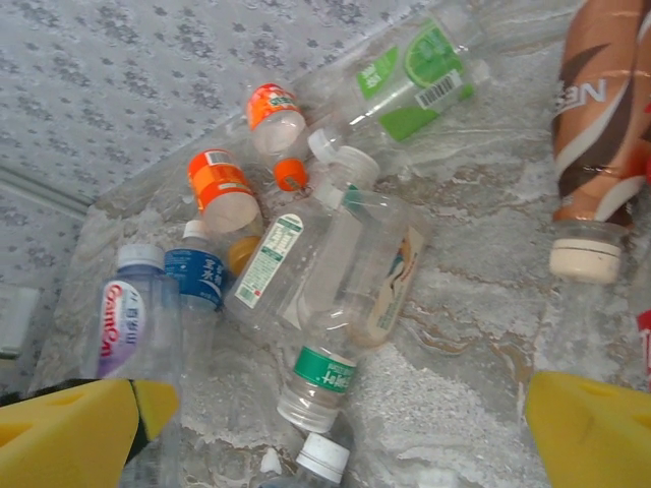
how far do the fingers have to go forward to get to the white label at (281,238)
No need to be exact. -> 8 in.
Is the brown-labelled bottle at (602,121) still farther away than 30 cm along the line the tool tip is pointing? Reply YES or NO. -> NO.
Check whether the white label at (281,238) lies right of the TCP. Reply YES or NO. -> NO.
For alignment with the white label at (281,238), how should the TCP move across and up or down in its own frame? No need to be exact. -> Left: 1 in and down: 2 in.
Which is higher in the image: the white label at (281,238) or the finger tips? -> The white label at (281,238).
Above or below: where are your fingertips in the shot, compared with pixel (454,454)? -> Above.
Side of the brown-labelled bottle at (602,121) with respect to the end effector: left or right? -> right
